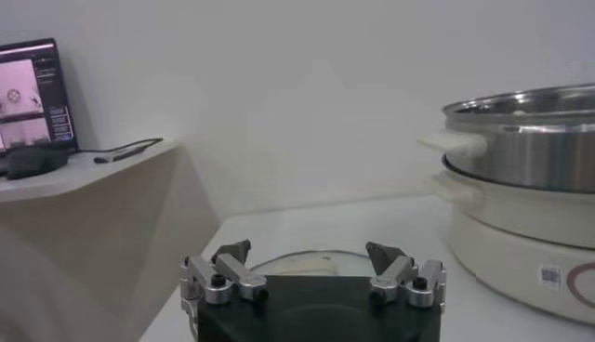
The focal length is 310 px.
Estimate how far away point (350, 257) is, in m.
0.502
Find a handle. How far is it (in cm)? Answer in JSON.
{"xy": [466, 144], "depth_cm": 34.1}
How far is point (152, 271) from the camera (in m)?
0.813
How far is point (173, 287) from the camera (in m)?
0.821
